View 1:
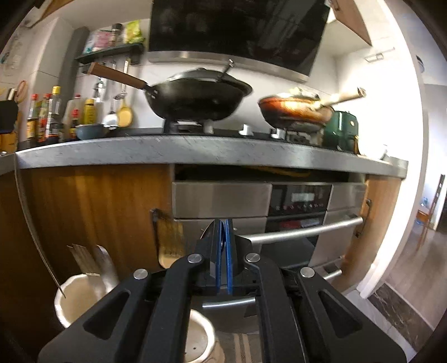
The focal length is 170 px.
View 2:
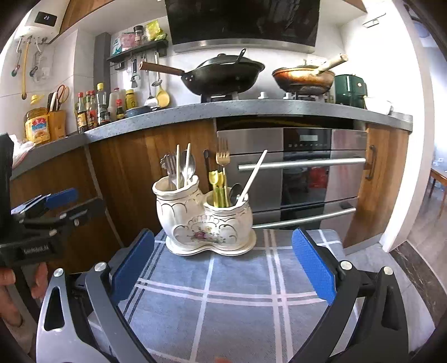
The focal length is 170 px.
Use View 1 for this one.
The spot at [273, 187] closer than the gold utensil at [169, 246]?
No.
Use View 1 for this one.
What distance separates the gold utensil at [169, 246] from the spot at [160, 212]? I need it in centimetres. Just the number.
16.3
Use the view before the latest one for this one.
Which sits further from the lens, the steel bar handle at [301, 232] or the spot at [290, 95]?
spot at [290, 95]
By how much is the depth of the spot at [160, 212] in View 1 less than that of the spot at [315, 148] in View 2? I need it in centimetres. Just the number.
18.7
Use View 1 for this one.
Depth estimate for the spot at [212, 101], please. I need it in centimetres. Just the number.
46.5
